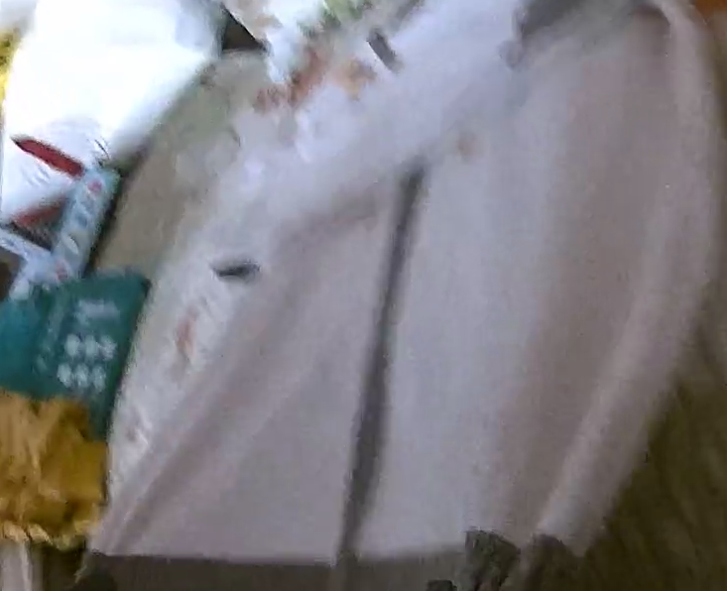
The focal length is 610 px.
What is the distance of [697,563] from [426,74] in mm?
370

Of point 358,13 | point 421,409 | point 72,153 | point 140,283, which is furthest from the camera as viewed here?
point 72,153

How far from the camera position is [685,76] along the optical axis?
22.0 cm

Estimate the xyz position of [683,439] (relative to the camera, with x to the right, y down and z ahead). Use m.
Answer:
(0.092, 0.039, 0.154)

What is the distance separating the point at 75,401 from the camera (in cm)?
70.9

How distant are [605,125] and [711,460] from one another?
0.157 meters

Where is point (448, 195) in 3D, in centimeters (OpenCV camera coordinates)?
(4.3, -5.3, 31.6)

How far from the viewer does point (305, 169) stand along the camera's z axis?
1.700 feet

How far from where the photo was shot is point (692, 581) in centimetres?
13.1

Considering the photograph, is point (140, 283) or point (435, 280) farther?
point (140, 283)

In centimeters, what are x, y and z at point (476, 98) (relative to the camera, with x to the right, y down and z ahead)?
(6.2, -11.8, 34.3)

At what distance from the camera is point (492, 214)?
27.6 cm

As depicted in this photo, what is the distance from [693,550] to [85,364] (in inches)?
29.31

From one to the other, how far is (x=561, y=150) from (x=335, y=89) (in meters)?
0.359

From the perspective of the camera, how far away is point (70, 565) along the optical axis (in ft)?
1.968

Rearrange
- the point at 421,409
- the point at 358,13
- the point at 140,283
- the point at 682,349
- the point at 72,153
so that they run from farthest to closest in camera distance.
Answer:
the point at 72,153 → the point at 140,283 → the point at 358,13 → the point at 421,409 → the point at 682,349

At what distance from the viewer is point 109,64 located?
2.840ft

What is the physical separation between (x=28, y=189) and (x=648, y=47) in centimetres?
94.6

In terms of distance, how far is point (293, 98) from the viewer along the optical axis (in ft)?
2.227

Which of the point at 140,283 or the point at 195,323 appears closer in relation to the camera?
the point at 195,323

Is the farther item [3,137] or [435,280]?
[3,137]

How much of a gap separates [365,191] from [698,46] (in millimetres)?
227

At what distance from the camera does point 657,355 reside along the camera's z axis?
0.172m
